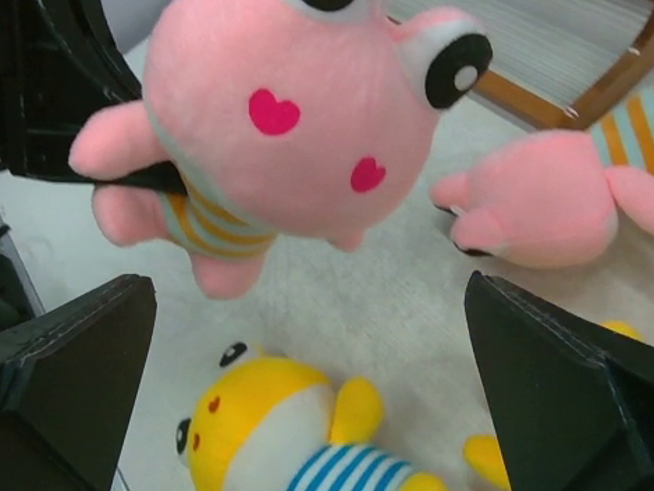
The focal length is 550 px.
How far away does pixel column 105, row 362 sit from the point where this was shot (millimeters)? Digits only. 116
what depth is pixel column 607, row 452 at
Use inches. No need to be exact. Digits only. 3
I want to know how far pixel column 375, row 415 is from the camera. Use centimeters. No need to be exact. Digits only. 35
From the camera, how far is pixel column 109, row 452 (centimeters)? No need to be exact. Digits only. 12
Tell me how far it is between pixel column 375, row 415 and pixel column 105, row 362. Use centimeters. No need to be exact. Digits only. 26
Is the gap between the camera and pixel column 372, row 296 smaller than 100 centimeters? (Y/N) Y
